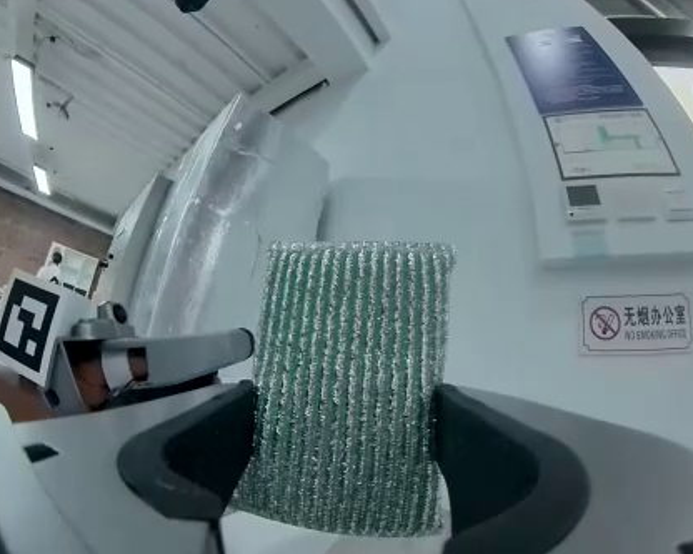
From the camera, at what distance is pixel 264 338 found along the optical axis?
0.099 meters

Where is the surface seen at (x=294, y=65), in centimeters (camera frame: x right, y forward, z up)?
(-31.2, 119.7, 126.4)

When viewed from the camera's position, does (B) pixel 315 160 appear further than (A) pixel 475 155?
Yes

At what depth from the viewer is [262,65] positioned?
1.201 metres

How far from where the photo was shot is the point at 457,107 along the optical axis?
67.4cm

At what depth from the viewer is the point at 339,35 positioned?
83.7 centimetres

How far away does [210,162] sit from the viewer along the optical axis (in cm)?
47.3

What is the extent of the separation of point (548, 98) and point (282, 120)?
4.198 feet

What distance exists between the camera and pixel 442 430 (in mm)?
77

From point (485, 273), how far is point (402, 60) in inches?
40.50

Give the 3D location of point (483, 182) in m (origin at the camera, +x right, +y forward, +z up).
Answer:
(0.354, 0.572, 0.239)

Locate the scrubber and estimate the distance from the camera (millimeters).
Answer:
[347,383], 88 millimeters

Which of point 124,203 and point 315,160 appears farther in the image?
point 124,203

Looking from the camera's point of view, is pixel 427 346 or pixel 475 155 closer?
pixel 427 346

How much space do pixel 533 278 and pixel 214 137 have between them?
2.586 feet

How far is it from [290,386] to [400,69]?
124.8 cm

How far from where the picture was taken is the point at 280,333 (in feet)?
0.324

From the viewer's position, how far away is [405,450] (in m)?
0.079
